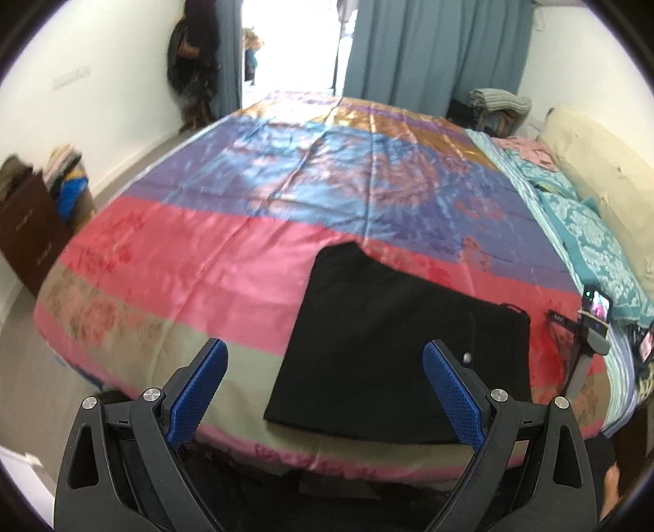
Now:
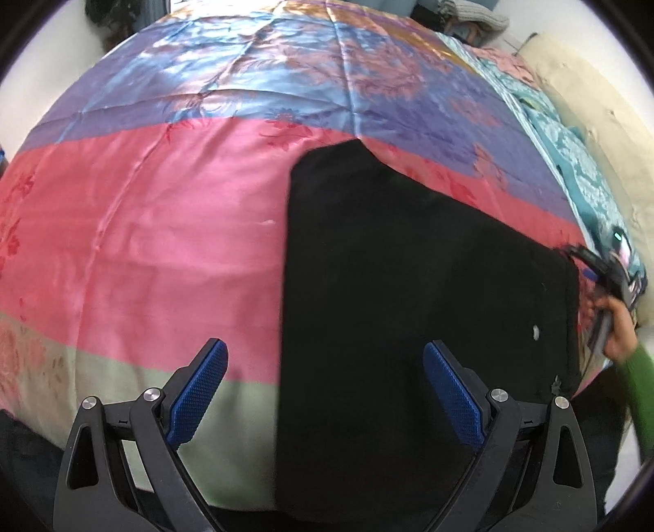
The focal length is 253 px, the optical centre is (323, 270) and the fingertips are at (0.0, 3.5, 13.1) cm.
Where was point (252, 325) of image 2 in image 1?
[282, 328]
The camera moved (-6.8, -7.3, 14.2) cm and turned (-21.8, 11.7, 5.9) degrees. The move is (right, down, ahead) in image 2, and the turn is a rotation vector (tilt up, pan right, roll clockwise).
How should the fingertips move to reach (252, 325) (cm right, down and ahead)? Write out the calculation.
In image 1: (282, 328)
Lens distortion: small
Corrected for the turn = (282, 328) rotated by (21.8, -11.7, -5.9) degrees = (229, 238)
Parallax in y = 238 - 325 = -87 px
Pixels from centre = 238 - 270 = -32 px
Depth = (focal length × move down - pixels from centre × move ahead) / parallax = (253 × (-7.3) - (-32) × 14.2) / (-87) = (-1846.9 - (-454.4)) / (-87) = -1392.5 / (-87) = 16.0 cm
Right of the camera ≈ -4.7 cm
Down from the camera ≈ 3.7 cm
Offset = (right, down, depth) - fingertips = (-4.7, 3.7, 16.0) - (0.0, 3.5, 13.1) = (-4.7, 0.2, 2.9) cm
Would the fingertips close on that exact spot? no
